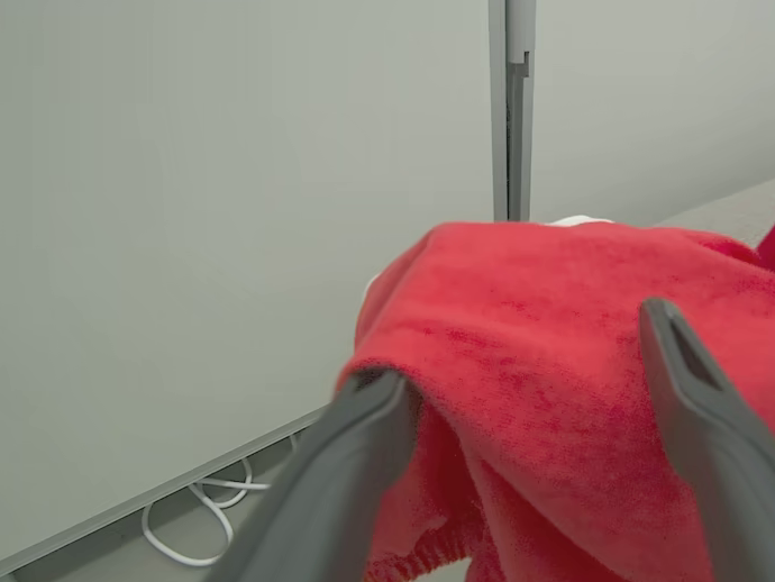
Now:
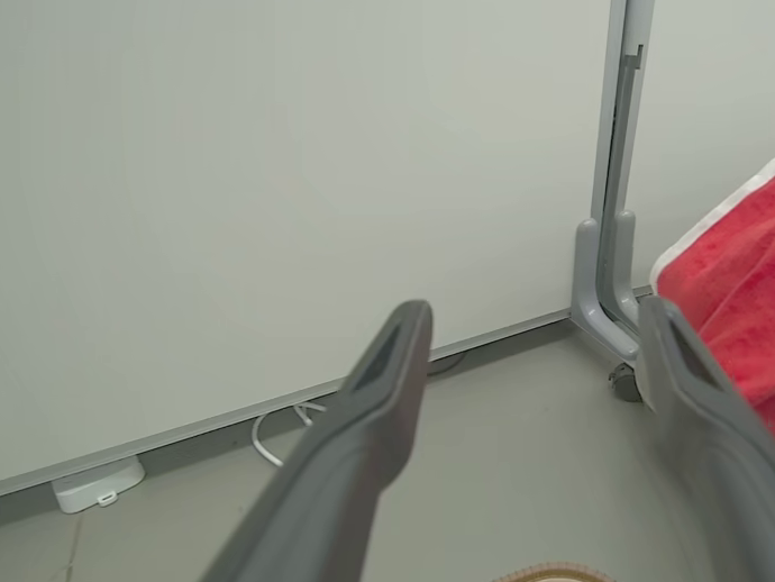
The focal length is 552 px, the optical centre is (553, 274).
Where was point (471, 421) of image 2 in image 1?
hidden
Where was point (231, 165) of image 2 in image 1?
[58, 241]
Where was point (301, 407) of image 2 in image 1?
[198, 485]
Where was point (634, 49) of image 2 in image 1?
[519, 57]
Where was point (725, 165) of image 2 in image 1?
[628, 162]
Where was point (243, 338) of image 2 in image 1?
[109, 428]
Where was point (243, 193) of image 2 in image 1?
[78, 270]
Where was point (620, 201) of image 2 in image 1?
[524, 213]
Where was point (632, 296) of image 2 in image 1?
hidden
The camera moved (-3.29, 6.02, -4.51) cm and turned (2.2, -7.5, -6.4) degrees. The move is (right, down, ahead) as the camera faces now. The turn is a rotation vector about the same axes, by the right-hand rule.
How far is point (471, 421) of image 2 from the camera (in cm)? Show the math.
In image 1: hidden, so can't triangulate
Estimated depth ≈ 82.8 cm
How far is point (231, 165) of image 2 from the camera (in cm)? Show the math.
In image 1: (58, 241)
Lens distortion: too large to triangulate
Estimated depth ≈ 58.5 cm
